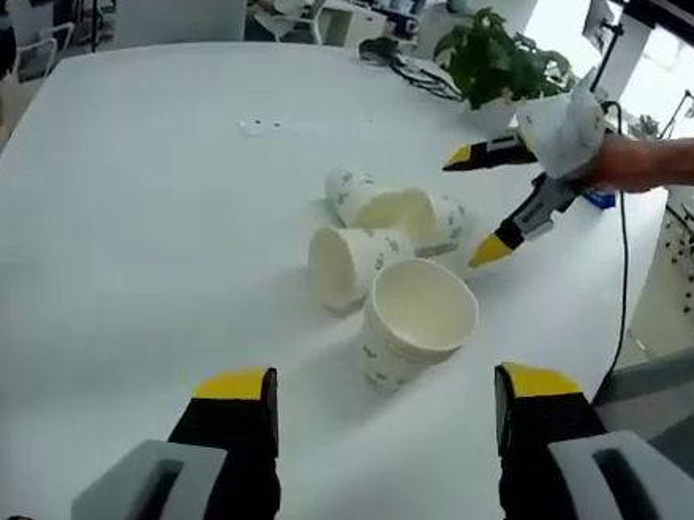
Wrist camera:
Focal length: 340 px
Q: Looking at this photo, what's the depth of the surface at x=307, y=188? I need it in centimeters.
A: approximately 42.6 cm
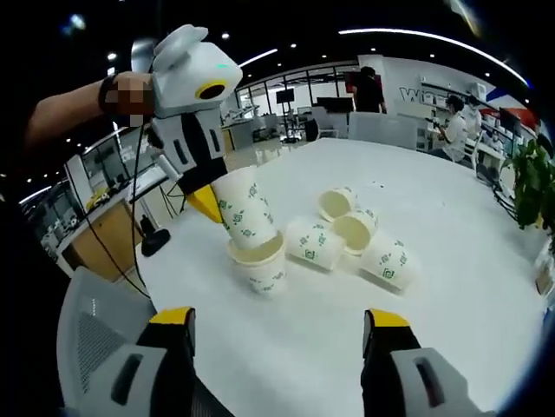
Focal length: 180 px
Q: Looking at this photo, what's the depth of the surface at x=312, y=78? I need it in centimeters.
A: approximately 397.8 cm
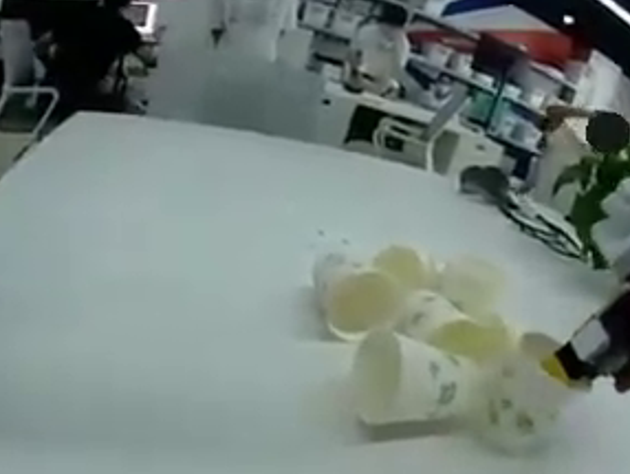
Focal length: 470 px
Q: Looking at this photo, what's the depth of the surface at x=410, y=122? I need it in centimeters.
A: approximately 312.1 cm
